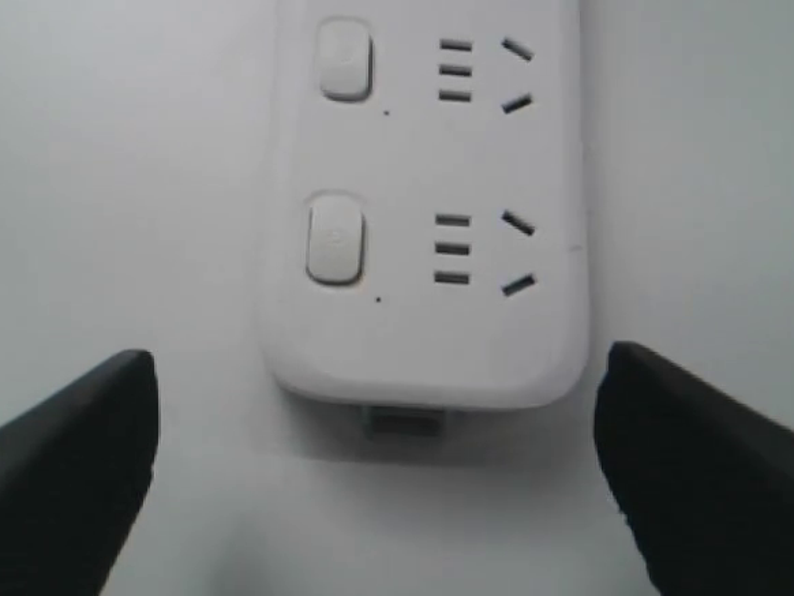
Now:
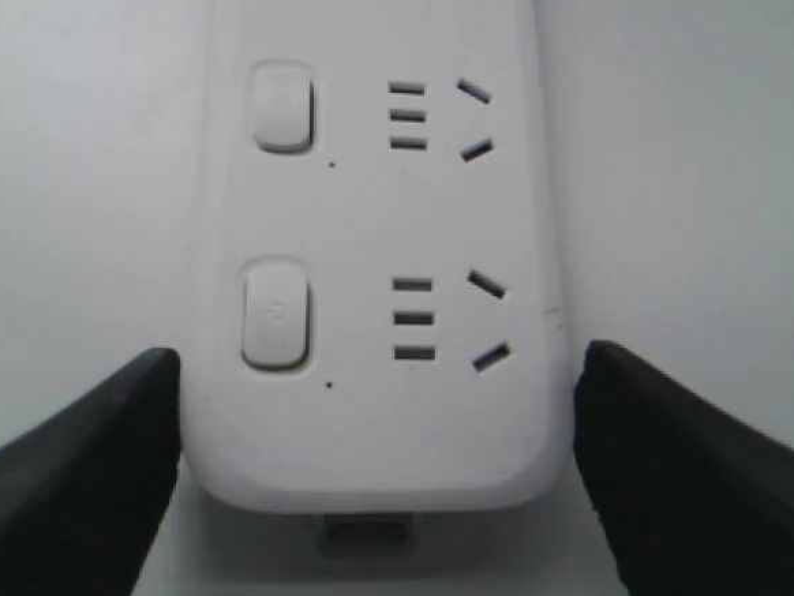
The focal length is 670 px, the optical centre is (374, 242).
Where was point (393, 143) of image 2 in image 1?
[441, 95]
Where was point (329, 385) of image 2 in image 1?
[378, 299]
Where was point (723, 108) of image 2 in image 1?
[756, 70]
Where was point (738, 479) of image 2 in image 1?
on the gripper
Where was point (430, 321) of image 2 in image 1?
[467, 251]
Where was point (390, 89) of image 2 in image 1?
[441, 45]
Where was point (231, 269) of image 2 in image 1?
[298, 200]
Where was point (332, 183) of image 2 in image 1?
[385, 129]
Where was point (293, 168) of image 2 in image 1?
[353, 115]
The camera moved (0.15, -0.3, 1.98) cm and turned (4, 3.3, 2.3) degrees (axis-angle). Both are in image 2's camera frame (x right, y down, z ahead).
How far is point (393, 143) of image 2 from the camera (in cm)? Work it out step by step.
Same point in image 1: (441, 95)
Lens distortion: small
With the camera's turn undone = (441, 95) rotated by (-4, -3.3, -2.3) degrees = (397, 142)
Disparity in x = 397 − 393 = 4 px, too small to triangulate
Depth by eye ≈ 13.4 cm
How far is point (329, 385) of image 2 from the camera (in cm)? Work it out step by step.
Same point in image 1: (378, 299)
Lens distortion: small
With the camera's turn undone = (378, 299) rotated by (-4, -3.3, -2.3) degrees = (342, 347)
Disparity in y = 347 − 385 = -38 px
Pixels from centre = 347 − 242 = 105 px
Depth = (focal length × move down − pixels from centre × move ahead) / disparity = (670 × (-0.3) − 105 × 1.98) / (-38) = (-201 − 207.9) / (-38) = -408.9 / (-38) = 10.8 cm
